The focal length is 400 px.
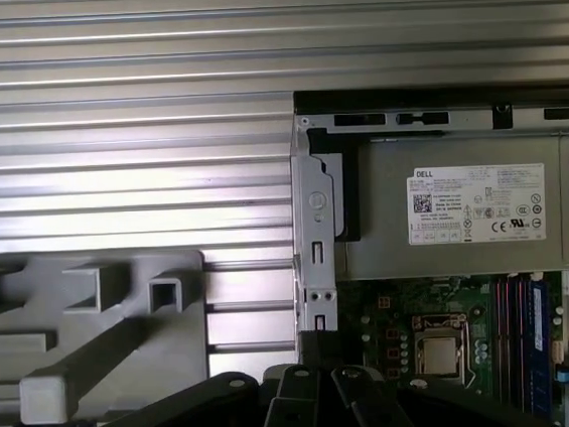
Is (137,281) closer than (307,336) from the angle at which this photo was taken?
No

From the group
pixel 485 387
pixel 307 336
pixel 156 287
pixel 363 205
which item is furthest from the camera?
pixel 485 387

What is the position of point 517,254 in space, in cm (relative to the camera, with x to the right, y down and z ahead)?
(13.0, 2.3, 22.0)

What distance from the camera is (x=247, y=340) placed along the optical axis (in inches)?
14.84

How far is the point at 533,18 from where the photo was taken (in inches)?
14.58

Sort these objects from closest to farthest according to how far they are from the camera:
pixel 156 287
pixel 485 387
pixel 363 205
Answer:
1. pixel 363 205
2. pixel 156 287
3. pixel 485 387

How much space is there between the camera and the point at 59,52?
14.84 inches

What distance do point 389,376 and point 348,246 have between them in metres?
0.202

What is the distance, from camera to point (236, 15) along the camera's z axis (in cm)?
37.4

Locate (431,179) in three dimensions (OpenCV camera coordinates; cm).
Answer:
(8.1, -1.9, 22.0)

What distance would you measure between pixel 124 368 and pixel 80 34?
318 mm

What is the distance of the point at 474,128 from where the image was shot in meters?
0.211

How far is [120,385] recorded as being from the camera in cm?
37.0

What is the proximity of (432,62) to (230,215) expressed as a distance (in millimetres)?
237

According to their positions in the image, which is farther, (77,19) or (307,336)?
(77,19)

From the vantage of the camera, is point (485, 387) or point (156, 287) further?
point (485, 387)

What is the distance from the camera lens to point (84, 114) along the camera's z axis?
0.377 m

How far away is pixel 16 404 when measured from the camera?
1.205ft

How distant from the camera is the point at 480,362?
0.363m

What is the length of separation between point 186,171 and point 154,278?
105 millimetres

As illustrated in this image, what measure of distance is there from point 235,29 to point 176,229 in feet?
0.639

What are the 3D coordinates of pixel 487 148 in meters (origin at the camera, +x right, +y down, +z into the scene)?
(0.113, -0.036, 0.220)

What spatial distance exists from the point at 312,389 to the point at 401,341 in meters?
0.283
